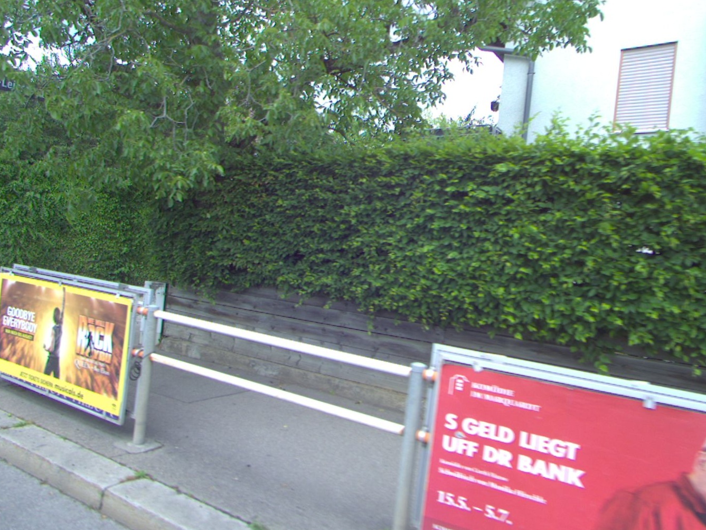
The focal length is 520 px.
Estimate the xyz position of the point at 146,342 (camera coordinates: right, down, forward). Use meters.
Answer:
(-2.93, 1.06, 7.42)

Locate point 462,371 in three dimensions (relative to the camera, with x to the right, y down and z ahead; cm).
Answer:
(109, 102, 514)

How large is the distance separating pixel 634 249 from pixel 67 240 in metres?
15.7

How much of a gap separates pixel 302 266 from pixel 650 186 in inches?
135

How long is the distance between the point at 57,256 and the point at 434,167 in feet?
45.9

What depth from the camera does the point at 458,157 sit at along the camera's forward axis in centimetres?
501

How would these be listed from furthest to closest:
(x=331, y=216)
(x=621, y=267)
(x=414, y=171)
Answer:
(x=331, y=216) > (x=414, y=171) > (x=621, y=267)

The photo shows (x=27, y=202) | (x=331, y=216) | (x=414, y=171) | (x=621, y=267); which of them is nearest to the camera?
(x=621, y=267)

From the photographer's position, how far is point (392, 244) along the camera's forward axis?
5.21 m

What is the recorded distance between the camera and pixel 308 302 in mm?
6074

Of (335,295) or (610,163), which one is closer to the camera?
(610,163)

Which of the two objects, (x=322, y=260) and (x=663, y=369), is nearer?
(x=663, y=369)

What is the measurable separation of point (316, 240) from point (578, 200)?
2.69 metres

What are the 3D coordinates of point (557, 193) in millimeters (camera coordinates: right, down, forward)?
(1781, -594, 4533)

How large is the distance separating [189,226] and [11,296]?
93.8 inches

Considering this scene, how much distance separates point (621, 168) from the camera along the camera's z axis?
14.1 ft

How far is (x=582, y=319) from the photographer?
4.43 meters

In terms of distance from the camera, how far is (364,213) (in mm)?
5360

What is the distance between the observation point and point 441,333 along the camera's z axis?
531cm

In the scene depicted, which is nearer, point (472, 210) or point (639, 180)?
point (639, 180)

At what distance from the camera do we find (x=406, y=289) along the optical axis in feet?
17.1

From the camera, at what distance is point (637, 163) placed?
418 centimetres

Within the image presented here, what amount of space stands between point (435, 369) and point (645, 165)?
8.56 feet
